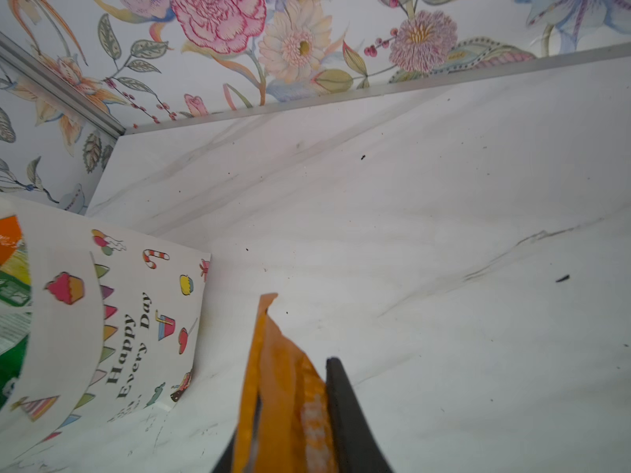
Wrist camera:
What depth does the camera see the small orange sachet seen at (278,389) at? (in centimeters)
7.0 centimeters.

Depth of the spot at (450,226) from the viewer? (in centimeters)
32.5 centimeters.

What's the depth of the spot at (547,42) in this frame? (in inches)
14.6 inches.

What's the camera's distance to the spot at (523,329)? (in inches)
10.8 inches.

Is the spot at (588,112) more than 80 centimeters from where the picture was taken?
No.

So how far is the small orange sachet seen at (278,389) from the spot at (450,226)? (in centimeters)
31.0 centimeters.

